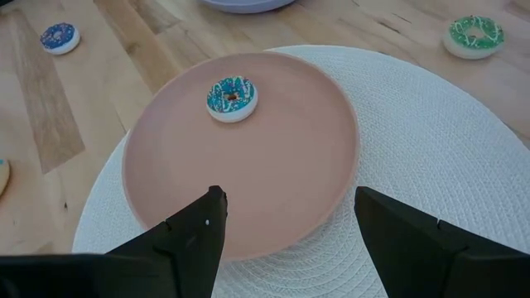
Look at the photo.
Determine whether the mini blue donut seen at x=232, y=97 is positioned to the right of the gripper in the frame. Return a boolean.
False
The pink plate seen at x=273, y=166 — how far ahead of the fingertips along the approach axis, in meters?
0.11
I need the approach-axis distance from the fingertips to the mini blue donut seen at x=232, y=97. Measure in meters.
0.15
